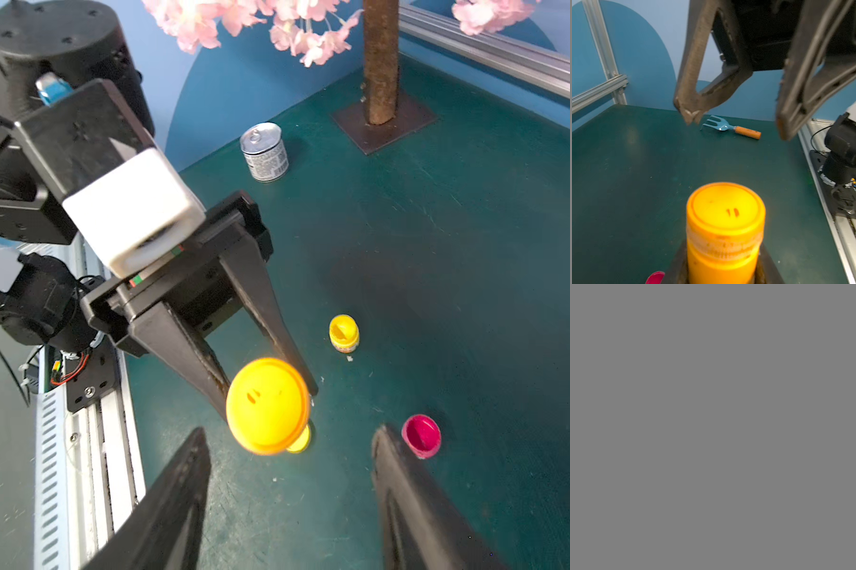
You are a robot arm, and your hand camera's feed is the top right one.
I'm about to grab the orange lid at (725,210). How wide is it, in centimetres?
2.9cm
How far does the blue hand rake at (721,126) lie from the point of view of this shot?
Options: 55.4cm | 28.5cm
55.4cm
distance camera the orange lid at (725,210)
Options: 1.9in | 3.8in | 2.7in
2.7in
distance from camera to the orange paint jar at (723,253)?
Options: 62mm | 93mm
62mm
